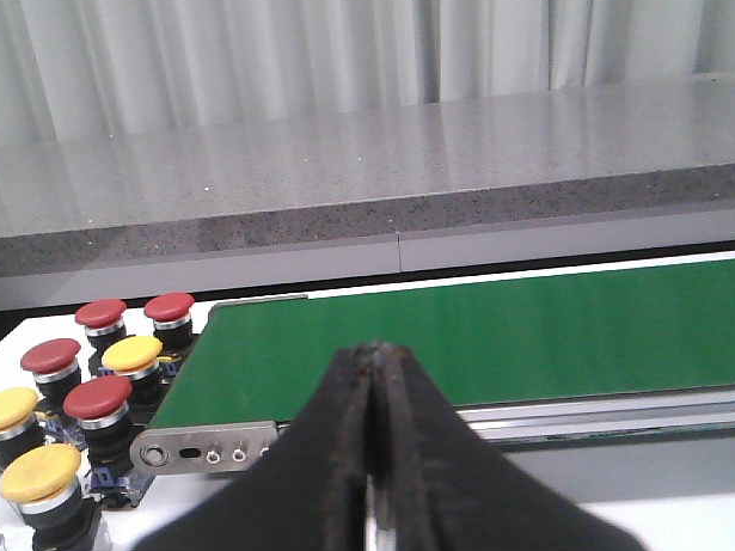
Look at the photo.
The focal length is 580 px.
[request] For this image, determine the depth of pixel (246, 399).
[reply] Around 34.8 cm.
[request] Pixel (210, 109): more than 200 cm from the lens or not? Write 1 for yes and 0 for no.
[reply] 0
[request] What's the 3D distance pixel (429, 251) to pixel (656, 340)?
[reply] Around 29.4 cm.
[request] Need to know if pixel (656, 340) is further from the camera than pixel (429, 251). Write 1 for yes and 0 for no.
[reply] 0
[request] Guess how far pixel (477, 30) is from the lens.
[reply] Around 107.2 cm.
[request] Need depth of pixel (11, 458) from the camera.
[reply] Around 36.2 cm.
